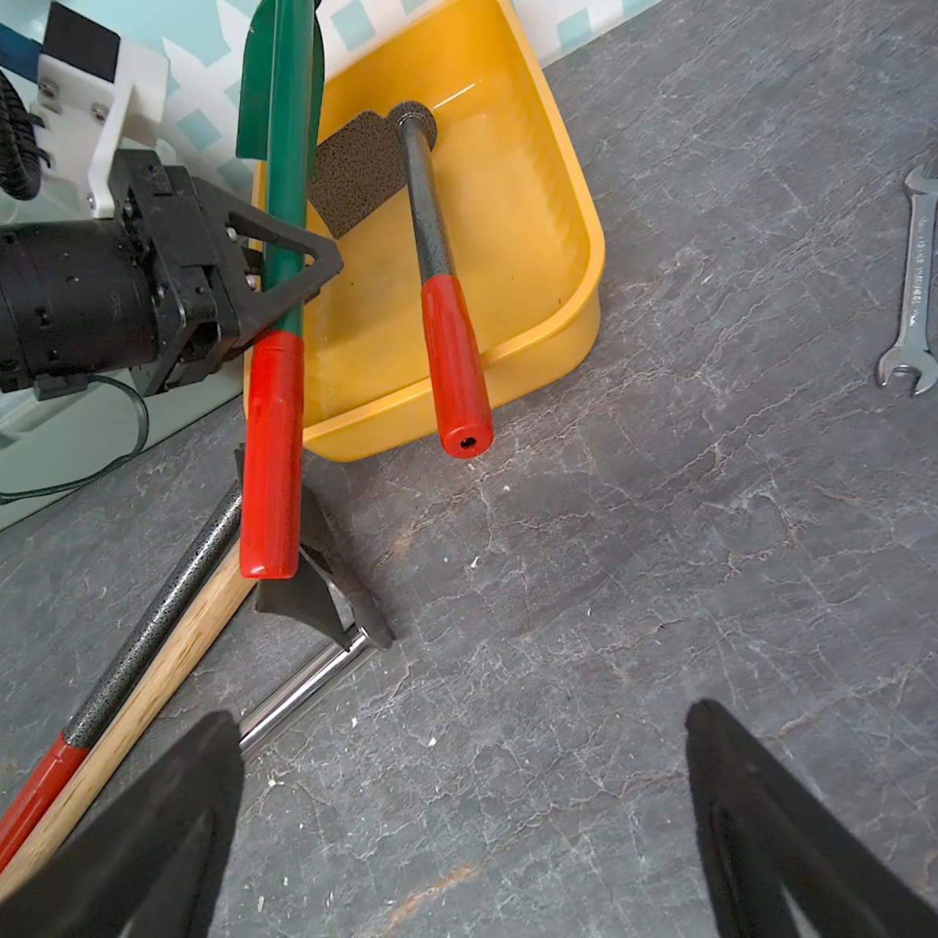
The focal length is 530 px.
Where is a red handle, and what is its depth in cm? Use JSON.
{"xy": [275, 395], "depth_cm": 24.4}
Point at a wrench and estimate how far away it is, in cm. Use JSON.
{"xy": [911, 356], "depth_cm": 26.5}
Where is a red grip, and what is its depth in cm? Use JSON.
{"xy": [463, 408], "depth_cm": 24.2}
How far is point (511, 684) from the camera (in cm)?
28.6
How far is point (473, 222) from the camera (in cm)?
43.3
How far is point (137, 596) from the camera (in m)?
0.435
